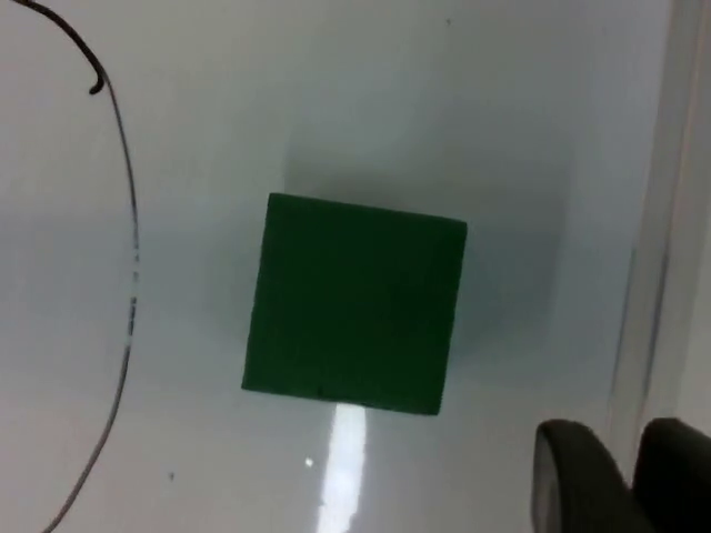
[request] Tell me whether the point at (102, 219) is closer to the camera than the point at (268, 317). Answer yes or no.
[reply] no
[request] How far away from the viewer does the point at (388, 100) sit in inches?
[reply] Relative to the camera, the point at (388, 100) sits at a depth of 8.5 inches.
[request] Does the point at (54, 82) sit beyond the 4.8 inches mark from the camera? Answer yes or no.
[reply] yes
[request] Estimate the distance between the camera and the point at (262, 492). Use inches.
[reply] The depth of the point at (262, 492) is 8.6 inches.
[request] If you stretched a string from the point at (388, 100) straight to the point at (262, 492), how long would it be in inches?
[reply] The point at (388, 100) and the point at (262, 492) sit about 5.2 inches from each other.
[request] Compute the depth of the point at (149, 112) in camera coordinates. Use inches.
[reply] The distance from the camera to the point at (149, 112) is 8.6 inches.
